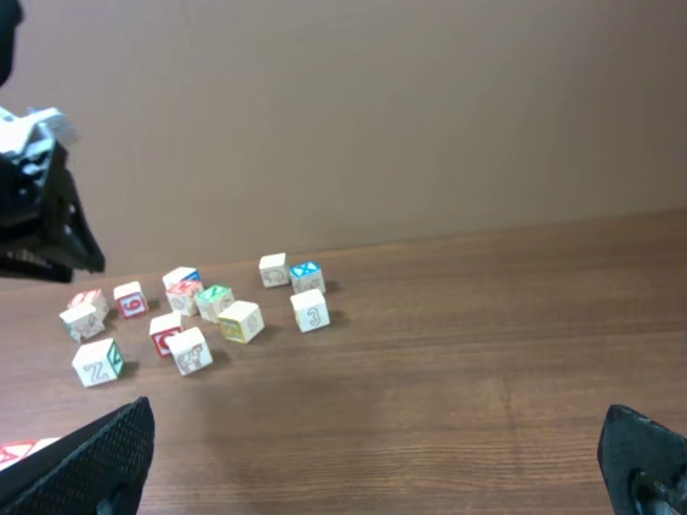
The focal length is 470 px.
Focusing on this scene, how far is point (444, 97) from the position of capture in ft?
1.82

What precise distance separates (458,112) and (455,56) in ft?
0.21

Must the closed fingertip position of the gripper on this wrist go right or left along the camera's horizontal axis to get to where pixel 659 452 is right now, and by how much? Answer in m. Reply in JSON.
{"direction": "right", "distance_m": 0.046}

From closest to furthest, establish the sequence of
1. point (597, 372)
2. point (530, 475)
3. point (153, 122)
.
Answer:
point (530, 475), point (597, 372), point (153, 122)

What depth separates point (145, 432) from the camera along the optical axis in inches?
3.75

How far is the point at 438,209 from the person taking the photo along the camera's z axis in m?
0.62

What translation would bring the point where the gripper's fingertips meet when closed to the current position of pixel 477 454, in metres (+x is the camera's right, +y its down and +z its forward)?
(0.083, 0.097, 0.210)

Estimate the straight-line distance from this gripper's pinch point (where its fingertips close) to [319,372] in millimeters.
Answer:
326

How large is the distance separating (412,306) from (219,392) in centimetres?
20.5

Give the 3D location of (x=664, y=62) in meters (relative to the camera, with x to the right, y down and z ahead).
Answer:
(0.375, -0.228, 0.510)

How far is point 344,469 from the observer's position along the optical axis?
314mm

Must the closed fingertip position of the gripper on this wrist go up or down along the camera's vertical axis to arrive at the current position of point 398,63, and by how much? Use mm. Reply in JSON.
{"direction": "up", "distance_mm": 264}

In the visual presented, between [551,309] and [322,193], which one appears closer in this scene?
[551,309]

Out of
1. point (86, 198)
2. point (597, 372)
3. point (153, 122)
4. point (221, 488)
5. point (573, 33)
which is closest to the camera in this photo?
point (221, 488)

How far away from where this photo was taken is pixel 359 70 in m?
0.55

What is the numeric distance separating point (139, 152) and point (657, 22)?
0.64 meters

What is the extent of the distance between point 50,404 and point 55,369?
0.209ft

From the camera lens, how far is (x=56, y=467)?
0.07 meters

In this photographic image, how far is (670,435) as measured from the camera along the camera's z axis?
0.07 m

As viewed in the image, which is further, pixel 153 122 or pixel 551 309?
pixel 153 122

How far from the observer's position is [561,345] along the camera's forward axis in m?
0.39

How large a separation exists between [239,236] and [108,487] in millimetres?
593

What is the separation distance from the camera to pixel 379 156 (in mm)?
594

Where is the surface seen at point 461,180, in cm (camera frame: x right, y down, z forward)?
(15.5, -10.0, 59.6)

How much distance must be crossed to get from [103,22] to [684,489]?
2.179ft

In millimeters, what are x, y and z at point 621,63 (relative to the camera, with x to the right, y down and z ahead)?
(326, -227, 516)

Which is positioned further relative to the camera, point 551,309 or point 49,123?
point 551,309
